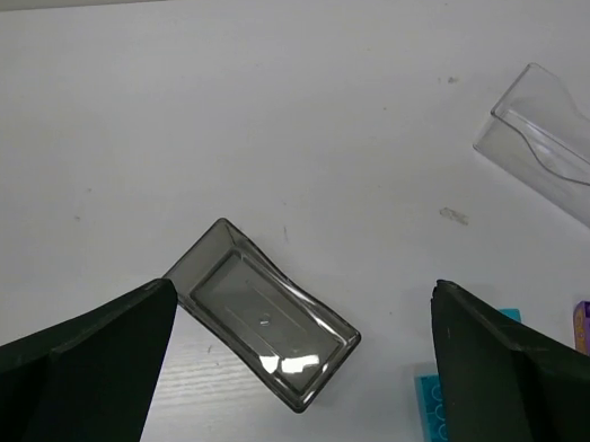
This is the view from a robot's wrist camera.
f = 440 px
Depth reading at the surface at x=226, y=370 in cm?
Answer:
40.6 centimetres
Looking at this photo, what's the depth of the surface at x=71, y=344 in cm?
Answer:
8.9 centimetres
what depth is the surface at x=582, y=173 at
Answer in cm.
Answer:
46.5 centimetres
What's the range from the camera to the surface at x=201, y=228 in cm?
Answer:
45.6 centimetres
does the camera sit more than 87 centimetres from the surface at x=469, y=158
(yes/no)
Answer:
No
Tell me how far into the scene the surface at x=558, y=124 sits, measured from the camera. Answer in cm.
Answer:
48.6 centimetres
